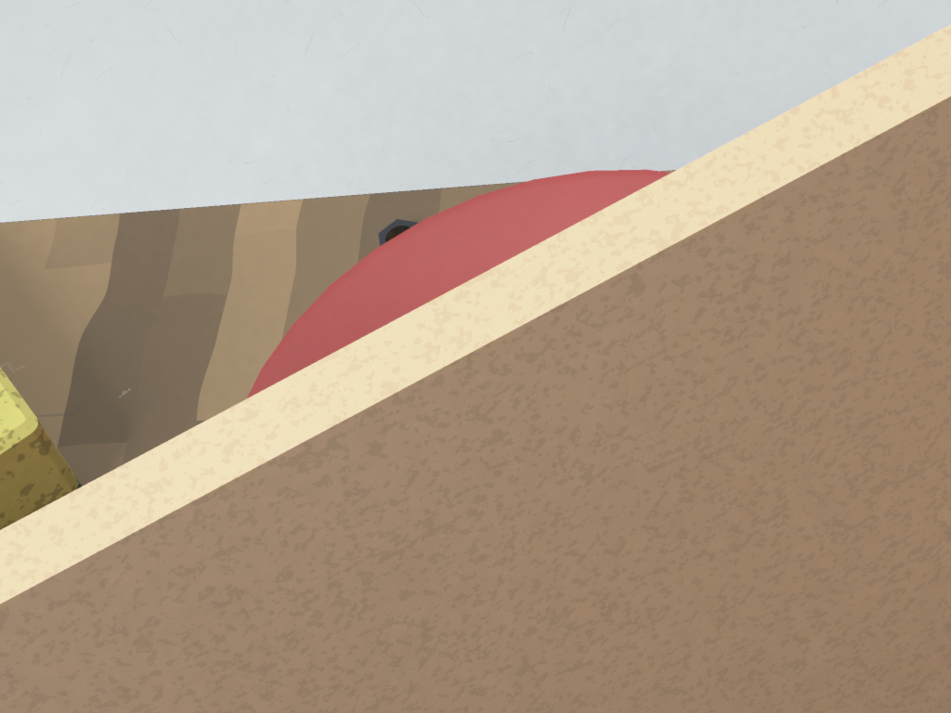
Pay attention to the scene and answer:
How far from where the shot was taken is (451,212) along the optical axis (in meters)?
0.606

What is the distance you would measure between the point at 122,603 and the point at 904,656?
133 mm

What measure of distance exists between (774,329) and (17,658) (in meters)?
0.100

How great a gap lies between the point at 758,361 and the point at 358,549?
55mm

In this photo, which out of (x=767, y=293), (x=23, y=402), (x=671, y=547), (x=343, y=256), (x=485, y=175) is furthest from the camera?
(x=485, y=175)

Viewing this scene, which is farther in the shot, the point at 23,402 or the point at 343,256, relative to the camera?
the point at 343,256

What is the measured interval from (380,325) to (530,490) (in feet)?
0.859

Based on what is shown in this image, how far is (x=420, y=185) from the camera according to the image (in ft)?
5.497

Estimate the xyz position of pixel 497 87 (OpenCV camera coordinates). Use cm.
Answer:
(1.4, -16.8, 170.8)

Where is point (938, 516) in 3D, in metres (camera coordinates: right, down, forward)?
(0.065, 0.022, 0.381)

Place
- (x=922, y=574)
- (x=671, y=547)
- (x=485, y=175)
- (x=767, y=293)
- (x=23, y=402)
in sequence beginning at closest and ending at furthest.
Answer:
(x=767, y=293)
(x=671, y=547)
(x=922, y=574)
(x=23, y=402)
(x=485, y=175)

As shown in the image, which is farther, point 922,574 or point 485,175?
point 485,175

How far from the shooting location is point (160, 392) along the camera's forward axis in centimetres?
62.3

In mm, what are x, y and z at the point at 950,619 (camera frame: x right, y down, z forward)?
(70, 39, 401)

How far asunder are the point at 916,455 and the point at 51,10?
1.555 metres

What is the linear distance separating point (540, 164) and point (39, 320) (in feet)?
3.375

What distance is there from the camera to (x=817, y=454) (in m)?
0.359

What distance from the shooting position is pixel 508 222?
603 millimetres

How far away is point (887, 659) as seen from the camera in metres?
0.402

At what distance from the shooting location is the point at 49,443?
23.21 inches

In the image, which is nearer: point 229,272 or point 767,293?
point 767,293

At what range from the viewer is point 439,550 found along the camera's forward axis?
34.0 cm

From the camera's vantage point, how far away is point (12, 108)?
181.5cm
